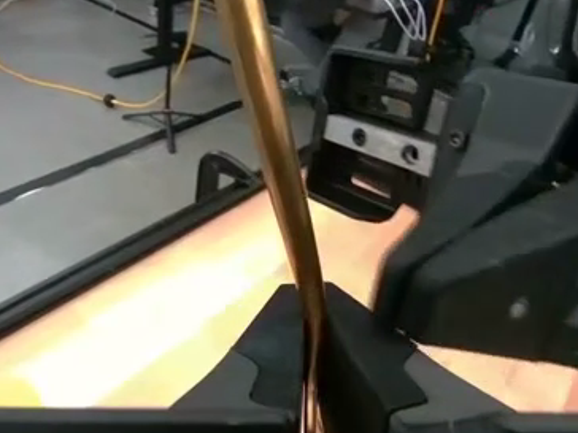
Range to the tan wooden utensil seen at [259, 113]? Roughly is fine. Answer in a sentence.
The camera sees the tan wooden utensil seen at [259, 113] at a depth of 3 inches.
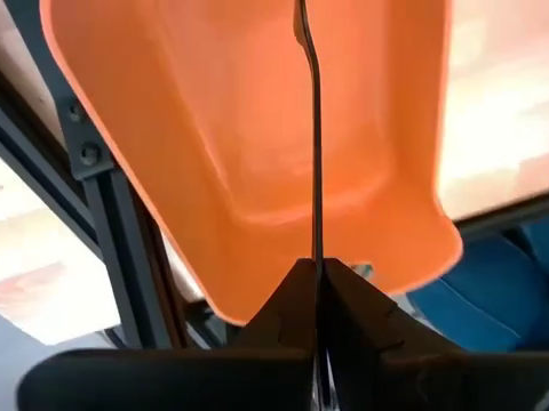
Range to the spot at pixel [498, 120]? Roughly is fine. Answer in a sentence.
The camera sees the spot at pixel [498, 120] at a depth of 10 inches.
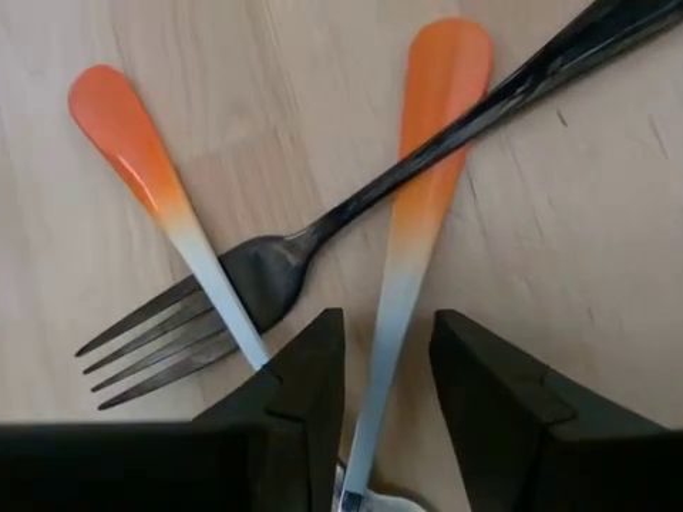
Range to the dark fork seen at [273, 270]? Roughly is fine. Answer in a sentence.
The camera sees the dark fork seen at [273, 270] at a depth of 4 inches.
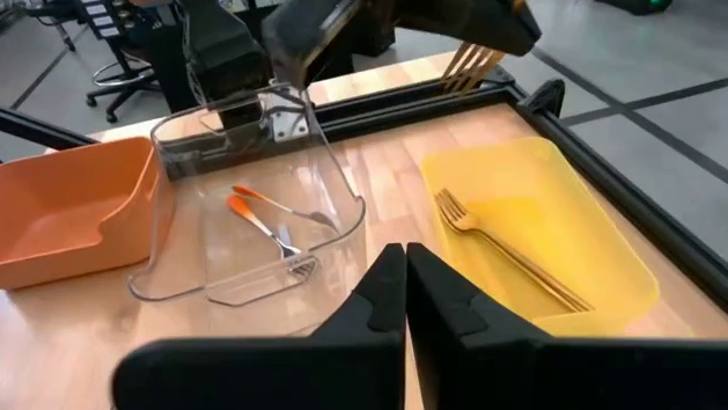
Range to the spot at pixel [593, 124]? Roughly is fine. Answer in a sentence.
The camera sees the spot at pixel [593, 124] at a depth of 70 inches.
